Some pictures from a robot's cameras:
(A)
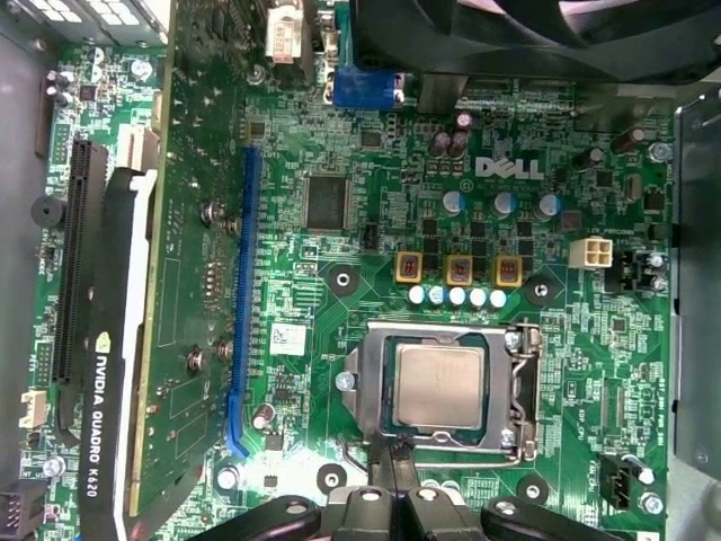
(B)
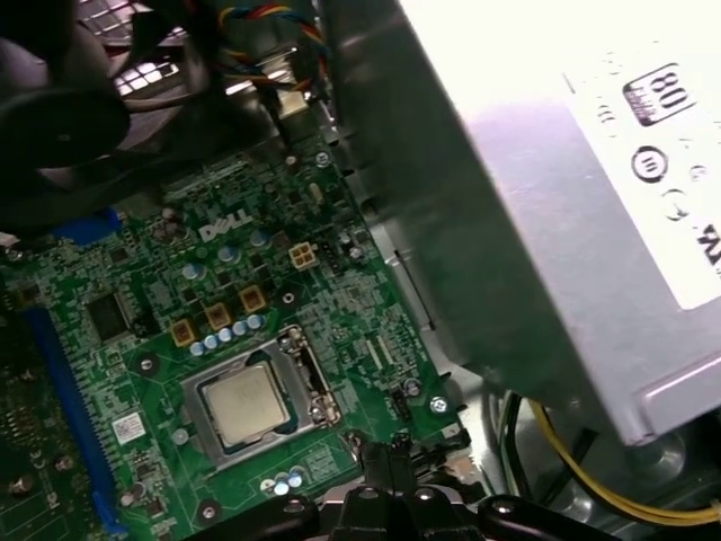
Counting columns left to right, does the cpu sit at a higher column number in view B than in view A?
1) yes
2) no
2
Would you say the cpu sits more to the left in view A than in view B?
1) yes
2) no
2
